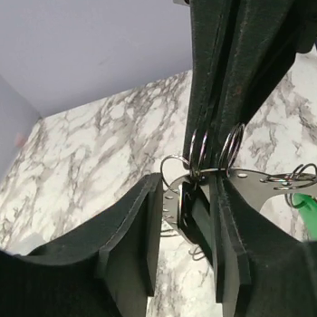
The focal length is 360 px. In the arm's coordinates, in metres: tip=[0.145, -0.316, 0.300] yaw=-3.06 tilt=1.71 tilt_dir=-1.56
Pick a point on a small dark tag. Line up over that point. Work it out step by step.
Small dark tag: pixel (195, 221)
Going straight down, the gripper lands at: (188, 187)
Offset right in the picture ≈ 0.001 m
Offset up in the picture ≈ -0.014 m
Picture right, in the arm's axes = (cos(yaw), sin(yaw)) = (cos(-3.06), sin(-3.06)) = (-0.997, -0.082)
Picture up, in the arm's axes = (-sin(yaw), cos(yaw)) = (0.082, -0.997)
Move = offset right × picture right + offset up × picture up = 0.001 × (-0.997, -0.082) + (-0.014) × (0.082, -0.997) = (-0.002, 0.014) m
Goal = tip + move = (0.145, -0.316) + (-0.002, 0.014) = (0.143, -0.302) m
Length of the move = √((-0.002)² + 0.014²) = 0.014 m
Lined up already (within 0.02 m)? 0.014 < 0.02, so yes
